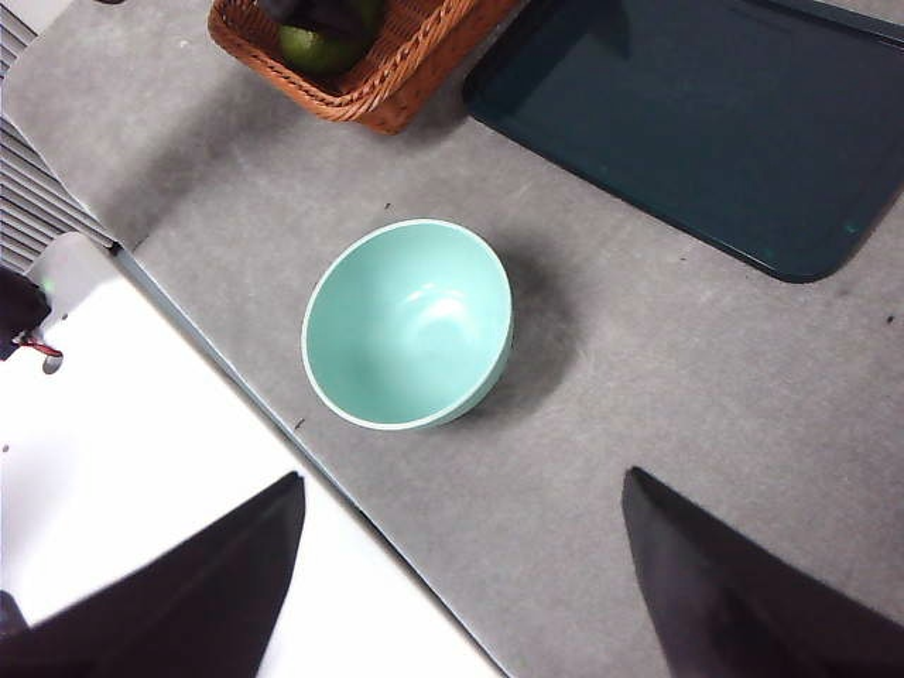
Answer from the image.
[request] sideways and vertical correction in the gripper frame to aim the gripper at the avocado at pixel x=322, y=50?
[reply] You'd move 10 centimetres left and 10 centimetres up.
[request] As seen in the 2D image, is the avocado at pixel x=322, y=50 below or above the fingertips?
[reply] The avocado at pixel x=322, y=50 appears above the fingertips in the 2D image.
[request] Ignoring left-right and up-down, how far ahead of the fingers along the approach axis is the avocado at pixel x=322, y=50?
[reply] Close to 40 centimetres.
